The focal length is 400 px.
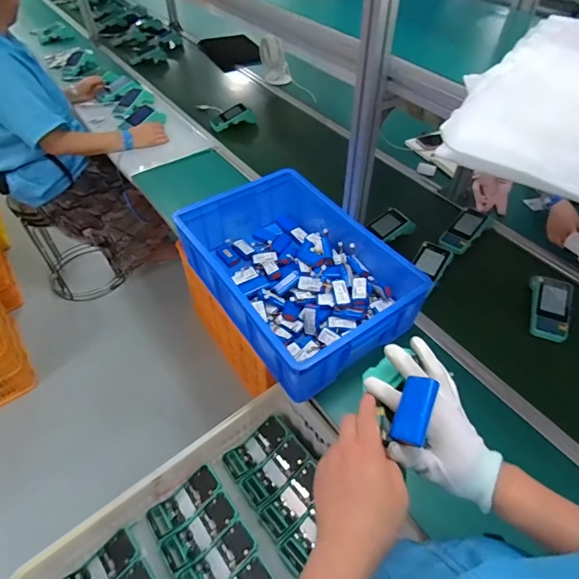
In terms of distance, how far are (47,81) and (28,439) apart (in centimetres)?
146.9

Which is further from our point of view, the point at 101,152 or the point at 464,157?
the point at 101,152

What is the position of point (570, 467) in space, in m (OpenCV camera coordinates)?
(0.527, 0.332, 0.737)

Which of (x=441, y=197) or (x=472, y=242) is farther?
(x=441, y=197)

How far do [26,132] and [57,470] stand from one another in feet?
4.63

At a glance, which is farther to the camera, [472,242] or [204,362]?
[204,362]

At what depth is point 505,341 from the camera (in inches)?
34.97

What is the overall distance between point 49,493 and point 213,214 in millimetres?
1542

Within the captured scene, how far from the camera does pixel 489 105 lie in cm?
47.4

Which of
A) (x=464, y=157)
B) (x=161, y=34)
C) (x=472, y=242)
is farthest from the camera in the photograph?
(x=161, y=34)

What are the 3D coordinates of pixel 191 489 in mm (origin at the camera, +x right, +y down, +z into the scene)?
(-235, 482, 988)

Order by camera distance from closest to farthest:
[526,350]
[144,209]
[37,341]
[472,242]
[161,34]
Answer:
[526,350] < [472,242] < [144,209] < [37,341] < [161,34]

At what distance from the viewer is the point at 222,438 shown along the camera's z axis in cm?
101.0

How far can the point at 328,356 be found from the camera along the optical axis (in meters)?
0.73

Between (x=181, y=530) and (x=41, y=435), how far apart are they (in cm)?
125.7

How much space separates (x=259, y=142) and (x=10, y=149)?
86.5cm

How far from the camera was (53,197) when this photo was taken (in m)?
1.55

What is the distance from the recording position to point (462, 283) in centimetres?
99.5

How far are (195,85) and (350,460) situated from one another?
7.787 feet

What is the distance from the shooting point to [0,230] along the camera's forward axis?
2.22 meters

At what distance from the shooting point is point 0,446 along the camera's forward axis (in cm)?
173.9

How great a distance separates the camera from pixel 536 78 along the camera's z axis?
517 millimetres

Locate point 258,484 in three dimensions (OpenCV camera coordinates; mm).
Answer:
(-75, 476, 992)
